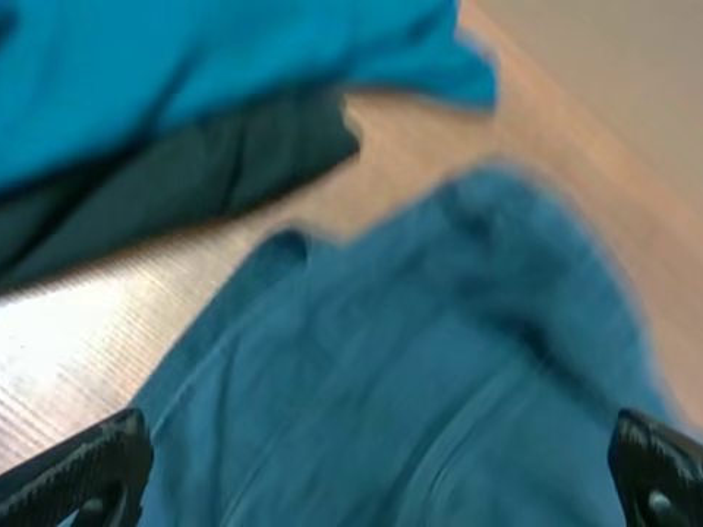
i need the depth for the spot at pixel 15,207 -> 17.7 cm.
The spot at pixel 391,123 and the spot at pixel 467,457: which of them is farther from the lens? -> The spot at pixel 391,123.
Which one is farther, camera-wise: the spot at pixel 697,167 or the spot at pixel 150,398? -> The spot at pixel 697,167.
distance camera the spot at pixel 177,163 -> 20.0 cm.
